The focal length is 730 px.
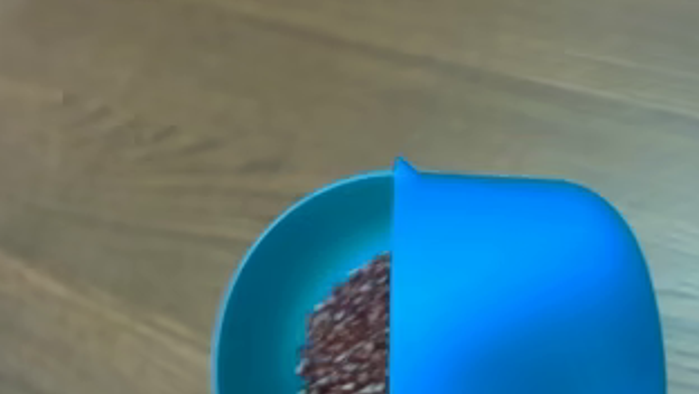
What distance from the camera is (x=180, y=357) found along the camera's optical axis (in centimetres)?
46.0

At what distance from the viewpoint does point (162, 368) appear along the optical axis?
1.515ft

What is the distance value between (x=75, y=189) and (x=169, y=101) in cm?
9.0

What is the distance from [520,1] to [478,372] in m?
0.381

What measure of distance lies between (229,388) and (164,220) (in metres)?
0.179

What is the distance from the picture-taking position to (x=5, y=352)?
506 millimetres

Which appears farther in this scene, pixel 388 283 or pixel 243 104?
pixel 243 104

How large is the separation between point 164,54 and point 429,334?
457mm

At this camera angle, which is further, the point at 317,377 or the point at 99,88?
the point at 99,88

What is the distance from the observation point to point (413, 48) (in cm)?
46.0

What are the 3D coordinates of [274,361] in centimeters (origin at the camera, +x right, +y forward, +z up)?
(-3.7, 36.9, -8.4)

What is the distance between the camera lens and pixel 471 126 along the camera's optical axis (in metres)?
0.433

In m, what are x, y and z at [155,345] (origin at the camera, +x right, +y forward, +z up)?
(-0.121, 0.467, -0.095)

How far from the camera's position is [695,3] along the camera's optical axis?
406 mm

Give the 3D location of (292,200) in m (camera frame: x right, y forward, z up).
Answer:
(-0.035, 0.461, -0.003)

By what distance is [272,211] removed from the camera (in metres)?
0.464

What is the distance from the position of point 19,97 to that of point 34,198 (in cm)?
8.2

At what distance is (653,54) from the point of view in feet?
1.335

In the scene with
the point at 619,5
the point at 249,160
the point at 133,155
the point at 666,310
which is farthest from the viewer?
the point at 133,155

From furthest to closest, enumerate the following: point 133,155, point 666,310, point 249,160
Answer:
point 133,155 → point 249,160 → point 666,310

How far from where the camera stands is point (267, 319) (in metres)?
0.367

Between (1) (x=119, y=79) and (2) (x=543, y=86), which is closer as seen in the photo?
(2) (x=543, y=86)

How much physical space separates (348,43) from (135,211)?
0.590 feet
